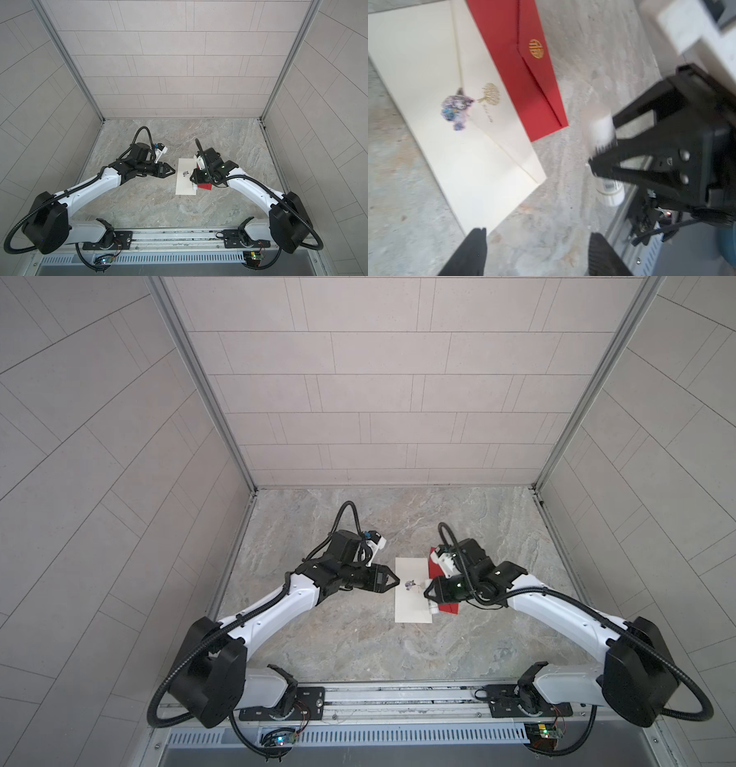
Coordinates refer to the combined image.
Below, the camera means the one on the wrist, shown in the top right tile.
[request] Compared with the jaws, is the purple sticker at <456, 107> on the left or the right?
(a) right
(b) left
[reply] (b) left
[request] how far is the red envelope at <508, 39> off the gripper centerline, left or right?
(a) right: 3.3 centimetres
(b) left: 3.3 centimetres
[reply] (b) left: 3.3 centimetres
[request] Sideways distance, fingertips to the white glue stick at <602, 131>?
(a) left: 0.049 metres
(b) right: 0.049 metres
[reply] (b) right: 0.049 metres
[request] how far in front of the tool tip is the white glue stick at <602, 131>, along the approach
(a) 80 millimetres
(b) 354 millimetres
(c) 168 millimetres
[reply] (a) 80 millimetres
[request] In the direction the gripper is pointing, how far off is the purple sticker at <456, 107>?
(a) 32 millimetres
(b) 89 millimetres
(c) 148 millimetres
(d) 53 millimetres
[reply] (c) 148 millimetres
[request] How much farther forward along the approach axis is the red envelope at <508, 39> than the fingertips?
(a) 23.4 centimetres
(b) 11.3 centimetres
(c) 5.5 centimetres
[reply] (a) 23.4 centimetres
